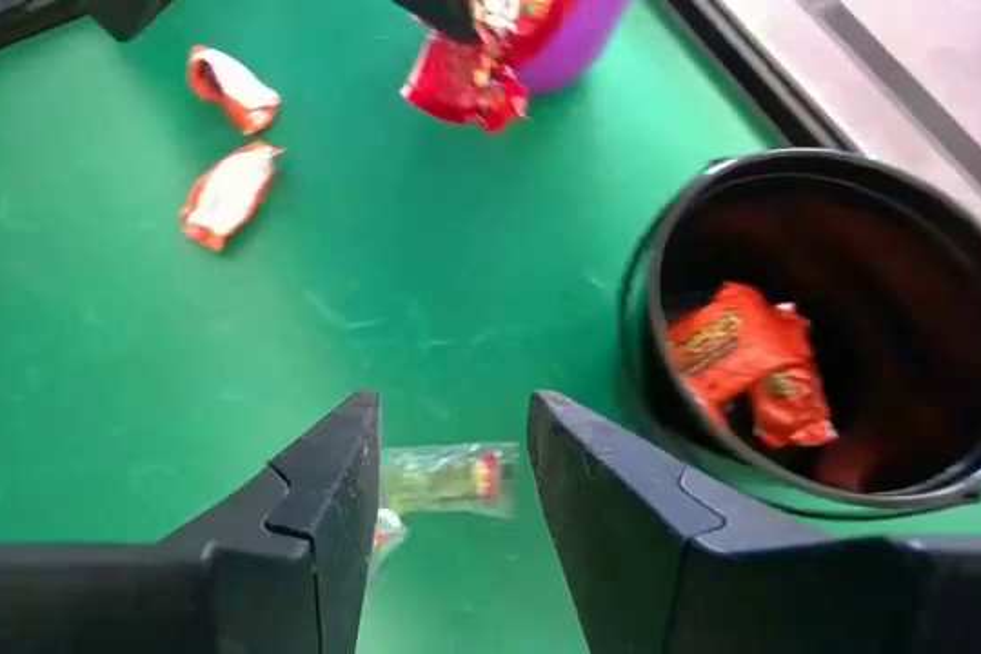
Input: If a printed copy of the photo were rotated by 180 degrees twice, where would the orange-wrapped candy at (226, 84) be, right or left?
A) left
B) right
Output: A
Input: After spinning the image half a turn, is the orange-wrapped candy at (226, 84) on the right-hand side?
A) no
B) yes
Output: B
